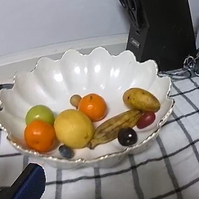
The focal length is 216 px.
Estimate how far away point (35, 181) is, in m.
0.093
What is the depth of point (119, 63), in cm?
42.7
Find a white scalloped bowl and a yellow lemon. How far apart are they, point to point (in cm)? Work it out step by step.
White scalloped bowl: pixel (90, 68), depth ≈ 43.4 cm
Yellow lemon: pixel (73, 128), depth ≈ 28.2 cm
Difference across the image ≈ 10.5 cm
Depth difference = 43.4 - 28.2 = 15.2 cm
Distance = √(difference across the image² + depth difference²) = √(10.5² + 15.2²) = 18.5 cm
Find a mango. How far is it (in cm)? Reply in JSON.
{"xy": [140, 99], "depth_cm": 32.5}
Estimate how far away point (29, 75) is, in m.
0.380
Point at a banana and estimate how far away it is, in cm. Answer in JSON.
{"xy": [116, 127], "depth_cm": 31.3}
